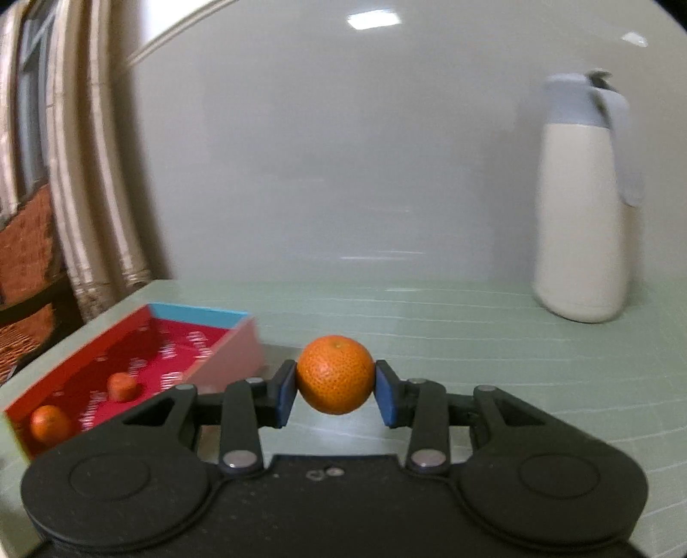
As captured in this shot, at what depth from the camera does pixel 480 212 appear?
388mm

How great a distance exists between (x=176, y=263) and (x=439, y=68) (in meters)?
0.63

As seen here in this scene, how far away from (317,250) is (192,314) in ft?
0.80

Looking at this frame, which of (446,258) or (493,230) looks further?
(446,258)

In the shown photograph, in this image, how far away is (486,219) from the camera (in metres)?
0.39

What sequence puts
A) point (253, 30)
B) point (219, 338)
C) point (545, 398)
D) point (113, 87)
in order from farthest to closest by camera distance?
point (113, 87) > point (253, 30) > point (219, 338) > point (545, 398)

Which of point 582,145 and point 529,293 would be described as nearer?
point 582,145

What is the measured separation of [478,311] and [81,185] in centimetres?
78.3

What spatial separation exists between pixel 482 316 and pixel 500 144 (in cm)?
22.3

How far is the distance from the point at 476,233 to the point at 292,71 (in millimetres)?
362

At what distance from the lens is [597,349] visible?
227mm

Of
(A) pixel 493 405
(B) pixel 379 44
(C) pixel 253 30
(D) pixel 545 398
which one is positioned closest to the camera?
(A) pixel 493 405

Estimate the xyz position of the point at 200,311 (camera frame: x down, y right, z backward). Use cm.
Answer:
(2.0, -13.9, -30.8)

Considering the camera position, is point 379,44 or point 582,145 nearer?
point 582,145

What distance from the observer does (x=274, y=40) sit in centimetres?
38.0

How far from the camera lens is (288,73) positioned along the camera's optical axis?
399 millimetres

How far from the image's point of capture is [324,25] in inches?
13.70

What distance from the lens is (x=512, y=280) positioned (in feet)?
1.31

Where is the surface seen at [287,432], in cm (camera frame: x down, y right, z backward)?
(10.5, -3.5, -21.9)

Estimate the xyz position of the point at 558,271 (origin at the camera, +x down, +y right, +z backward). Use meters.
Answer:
(-0.022, 0.235, -0.276)

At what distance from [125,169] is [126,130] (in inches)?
3.73

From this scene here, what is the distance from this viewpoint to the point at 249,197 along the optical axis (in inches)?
20.19

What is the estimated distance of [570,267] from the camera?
260 millimetres
